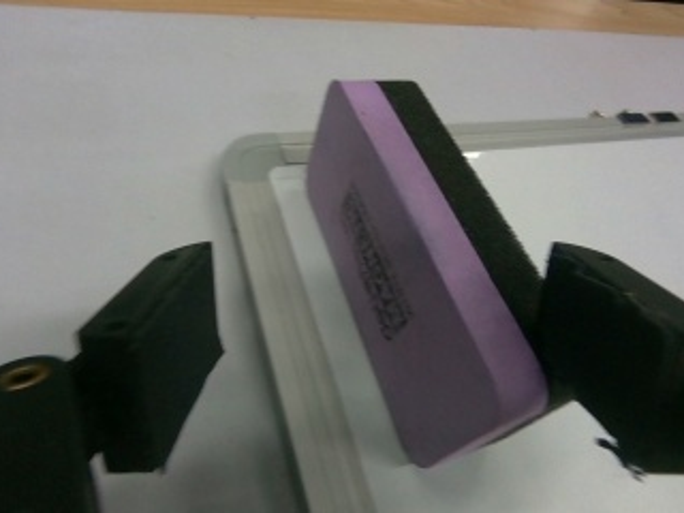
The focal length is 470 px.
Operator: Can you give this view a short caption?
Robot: Gripper at a whiteboard eraser
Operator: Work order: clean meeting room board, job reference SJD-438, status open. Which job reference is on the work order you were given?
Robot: The job reference is SJD-438.
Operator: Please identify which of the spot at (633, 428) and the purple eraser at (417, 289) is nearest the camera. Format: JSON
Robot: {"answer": "spot at (633, 428)"}
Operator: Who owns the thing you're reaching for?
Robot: Can't tell from the photo
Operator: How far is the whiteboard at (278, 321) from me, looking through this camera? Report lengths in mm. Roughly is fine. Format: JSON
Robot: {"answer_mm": 142}
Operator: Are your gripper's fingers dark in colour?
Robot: Yes, my gripper's fingers are black.
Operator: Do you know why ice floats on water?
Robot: Ice floats because it is less dense than liquid water.
